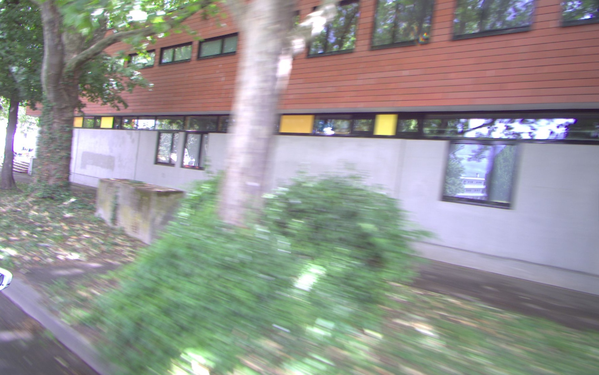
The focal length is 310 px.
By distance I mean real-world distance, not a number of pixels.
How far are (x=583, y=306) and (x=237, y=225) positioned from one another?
6476mm

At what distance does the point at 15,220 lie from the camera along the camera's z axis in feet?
19.8

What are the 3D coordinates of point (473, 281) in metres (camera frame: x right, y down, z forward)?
(3.59, 1.70, 6.41)

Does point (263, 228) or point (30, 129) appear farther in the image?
point (30, 129)

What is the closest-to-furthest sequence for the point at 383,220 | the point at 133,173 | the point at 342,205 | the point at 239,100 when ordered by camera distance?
the point at 239,100
the point at 383,220
the point at 342,205
the point at 133,173

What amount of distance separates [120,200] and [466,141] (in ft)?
27.1

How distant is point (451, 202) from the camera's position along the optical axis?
25.9ft

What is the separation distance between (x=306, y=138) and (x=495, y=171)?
550 cm

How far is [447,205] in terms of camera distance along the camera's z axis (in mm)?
7996

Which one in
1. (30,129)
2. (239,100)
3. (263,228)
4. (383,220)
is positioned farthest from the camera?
(30,129)

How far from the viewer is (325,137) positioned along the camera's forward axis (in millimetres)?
9893

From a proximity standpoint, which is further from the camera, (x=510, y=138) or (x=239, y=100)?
(x=510, y=138)

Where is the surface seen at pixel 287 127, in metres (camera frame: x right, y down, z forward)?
(-0.47, -2.29, 10.66)

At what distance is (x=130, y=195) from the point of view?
20.0 feet

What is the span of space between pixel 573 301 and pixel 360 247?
5040 mm

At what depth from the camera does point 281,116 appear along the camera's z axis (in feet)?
11.5

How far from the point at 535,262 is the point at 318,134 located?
6635 millimetres

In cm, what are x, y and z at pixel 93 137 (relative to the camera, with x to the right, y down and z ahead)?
(-1206, -324, 1789)

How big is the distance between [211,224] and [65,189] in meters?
6.12

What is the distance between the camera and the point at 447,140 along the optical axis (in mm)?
8096

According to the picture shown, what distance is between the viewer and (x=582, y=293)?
6429 millimetres

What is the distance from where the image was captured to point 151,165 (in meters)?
14.8
